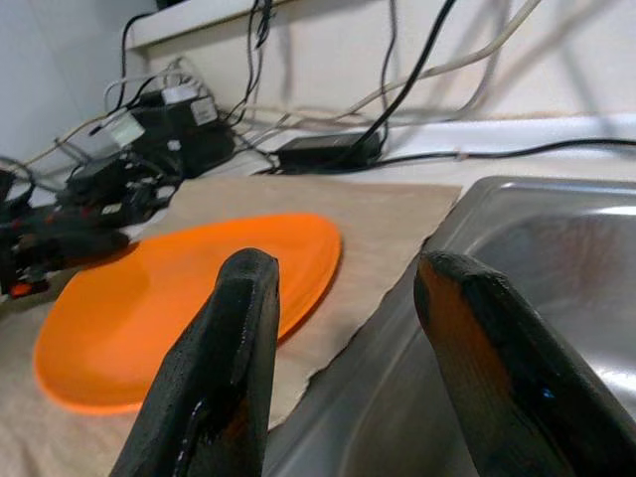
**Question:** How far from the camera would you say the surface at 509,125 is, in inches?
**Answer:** Around 16.6in.

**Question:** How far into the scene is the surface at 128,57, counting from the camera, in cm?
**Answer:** Around 73.8cm.

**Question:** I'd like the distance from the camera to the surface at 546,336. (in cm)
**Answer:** Around 6.5cm.

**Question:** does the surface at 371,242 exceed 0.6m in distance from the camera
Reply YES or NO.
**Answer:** NO.

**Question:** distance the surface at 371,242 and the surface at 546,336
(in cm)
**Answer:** Around 25.9cm.

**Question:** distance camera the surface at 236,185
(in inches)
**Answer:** Around 19.1in.

